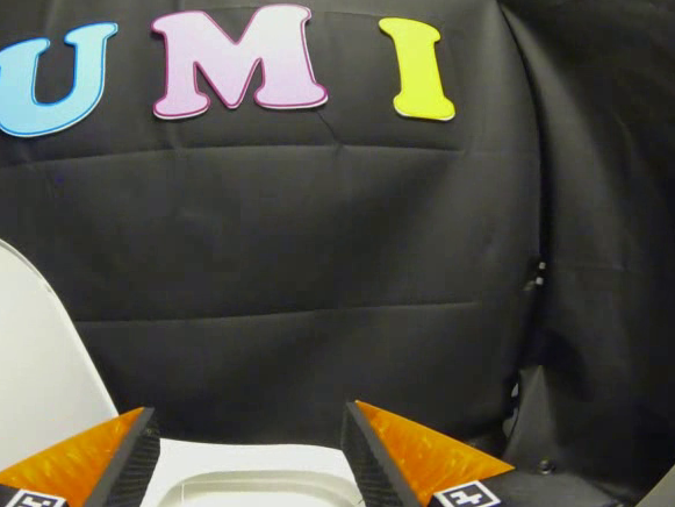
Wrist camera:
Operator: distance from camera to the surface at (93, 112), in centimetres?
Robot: Maybe 61.4 centimetres.
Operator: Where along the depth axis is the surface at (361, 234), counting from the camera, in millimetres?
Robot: Estimated at 789 millimetres.
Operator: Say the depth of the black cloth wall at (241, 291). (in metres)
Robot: Roughly 0.734 metres.
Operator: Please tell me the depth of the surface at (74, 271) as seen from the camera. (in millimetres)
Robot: About 632 millimetres.
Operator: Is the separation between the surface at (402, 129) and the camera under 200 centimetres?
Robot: Yes
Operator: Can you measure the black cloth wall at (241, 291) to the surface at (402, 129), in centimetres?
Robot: Around 52.4 centimetres.
